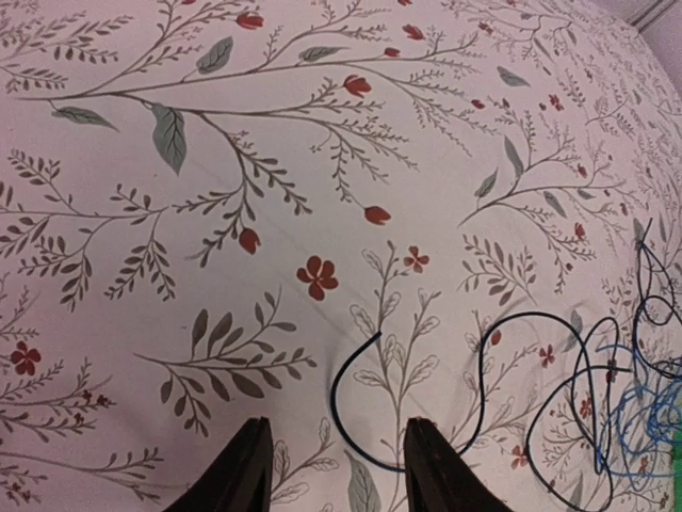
[request] Length of the straight line joining the spot at <127, 222> and the spot at <366, 447>?
a) 13 centimeters b) 19 centimeters
[reply] a
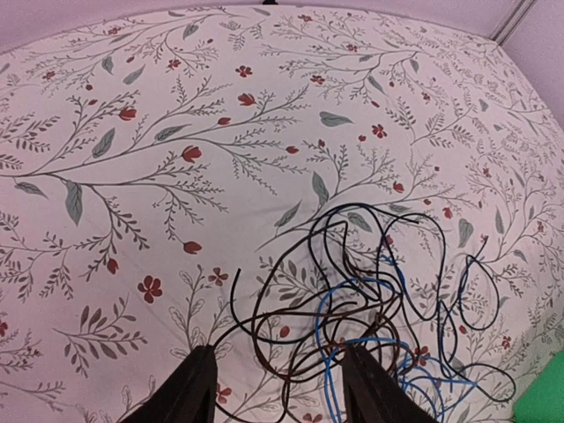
[request] Length of the straight line joining the spot at <72, 277> and the spot at <317, 133>?
a) 22 centimeters b) 13 centimeters c) 7 centimeters d) 39 centimeters
[reply] a
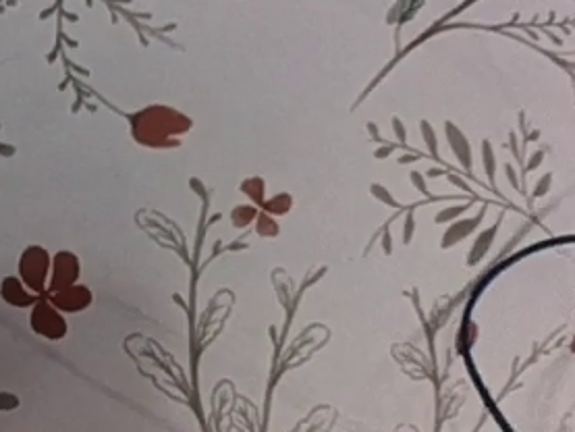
[request] Length of the straight line joining the spot at <55, 322> and the spot at <519, 148>?
a) 24 centimeters b) 5 centimeters c) 11 centimeters
[reply] c
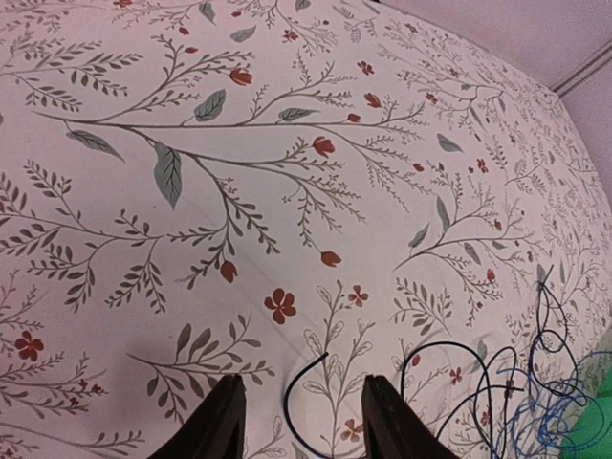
[request] Length of the straight line joining the spot at <278, 260> and the spot at <47, 280>?
a) 6 centimeters b) 12 centimeters
[reply] b
